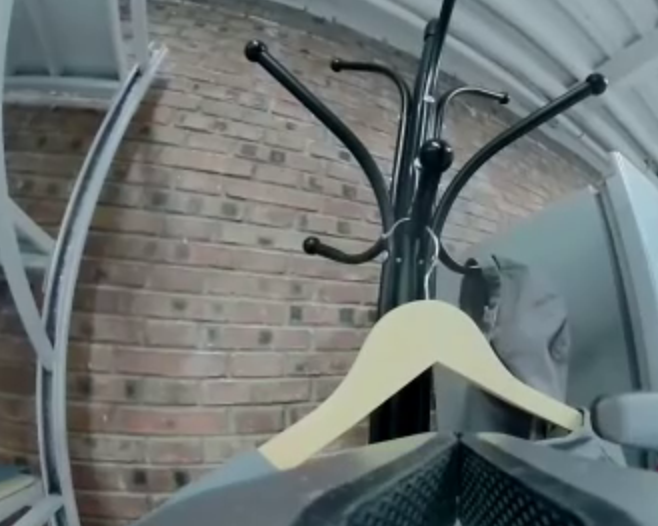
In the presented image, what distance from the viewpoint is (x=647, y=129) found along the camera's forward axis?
1423mm

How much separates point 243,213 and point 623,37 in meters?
2.175

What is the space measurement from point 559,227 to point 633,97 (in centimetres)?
217.7

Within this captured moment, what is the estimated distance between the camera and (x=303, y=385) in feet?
2.300

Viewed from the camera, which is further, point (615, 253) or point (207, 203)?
point (207, 203)

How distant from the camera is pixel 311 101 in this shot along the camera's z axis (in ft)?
0.982

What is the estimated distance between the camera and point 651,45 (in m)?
0.844

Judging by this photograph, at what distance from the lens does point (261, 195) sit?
32.41 inches

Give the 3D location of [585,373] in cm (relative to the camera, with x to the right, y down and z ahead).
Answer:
(36.8, 17.0, 32.1)

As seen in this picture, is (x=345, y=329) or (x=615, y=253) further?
(x=345, y=329)

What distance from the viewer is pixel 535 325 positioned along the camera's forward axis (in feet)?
0.816

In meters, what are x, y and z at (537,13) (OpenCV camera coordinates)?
(0.943, -1.383, 1.085)

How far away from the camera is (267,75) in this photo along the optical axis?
95.0 cm

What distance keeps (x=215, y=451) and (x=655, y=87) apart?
2946 mm

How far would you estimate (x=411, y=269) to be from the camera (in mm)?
279

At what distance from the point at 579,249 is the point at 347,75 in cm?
101.6

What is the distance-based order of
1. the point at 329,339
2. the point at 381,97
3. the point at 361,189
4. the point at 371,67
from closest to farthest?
the point at 371,67
the point at 329,339
the point at 361,189
the point at 381,97
